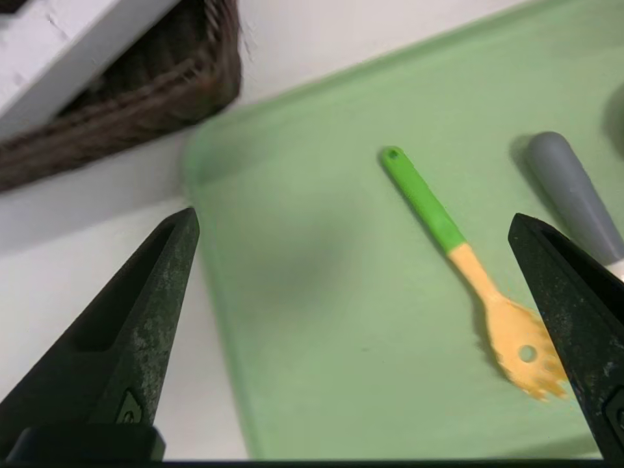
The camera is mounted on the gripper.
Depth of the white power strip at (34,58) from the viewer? Approximately 268 millimeters.
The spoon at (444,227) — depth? Approximately 254 millimeters.
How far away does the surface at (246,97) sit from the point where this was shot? Approximately 306 millimeters.
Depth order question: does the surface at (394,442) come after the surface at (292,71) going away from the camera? No.
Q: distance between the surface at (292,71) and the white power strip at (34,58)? Approximately 166 millimeters.
